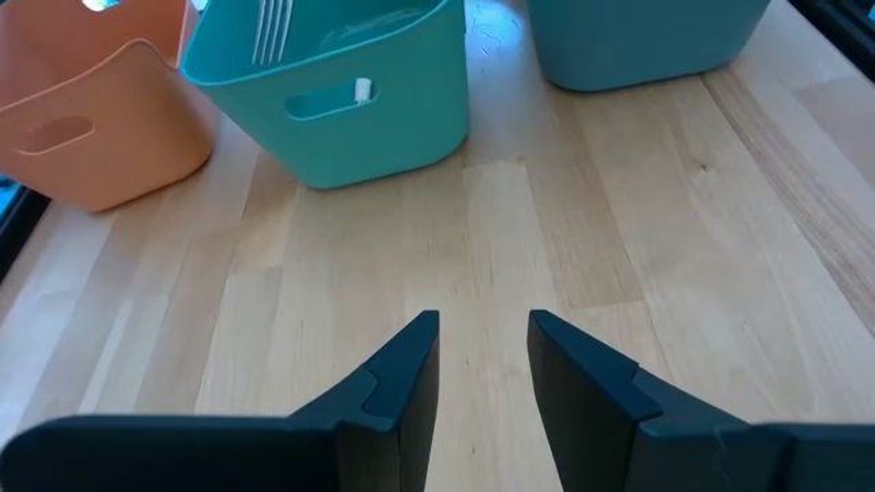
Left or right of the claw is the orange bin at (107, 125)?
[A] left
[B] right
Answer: [A] left
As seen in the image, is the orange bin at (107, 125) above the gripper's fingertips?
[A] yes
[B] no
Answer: [A] yes
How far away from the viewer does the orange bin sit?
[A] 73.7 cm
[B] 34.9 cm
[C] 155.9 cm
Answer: [B] 34.9 cm
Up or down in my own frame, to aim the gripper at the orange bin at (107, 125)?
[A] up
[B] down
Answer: [A] up
